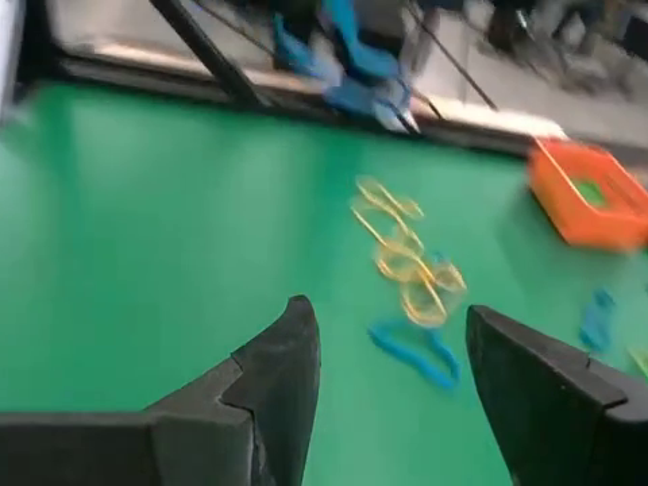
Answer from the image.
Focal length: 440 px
Measured from the camera, is the spot at pixel <338, 455> farther than the spot at pixel <64, 193>? -> No.
Measured from the camera, is the spot at pixel <77, 97> farther than the spot at pixel <481, 365>? -> Yes.
Measured from the camera, is the spot at pixel <177, 218> farther than the spot at pixel <215, 159>? -> No.
How distant is the spot at pixel <64, 193> from the spot at pixel <481, 365>, in inches? Digits only. -> 14.9
Quick sanity check: the spot at pixel <593, 309> more than 35 in out from the camera? -> No.
What's the straight distance from the spot at pixel <338, 455> over to the spot at pixel <177, 218>, in inches? Digits only. -> 9.1
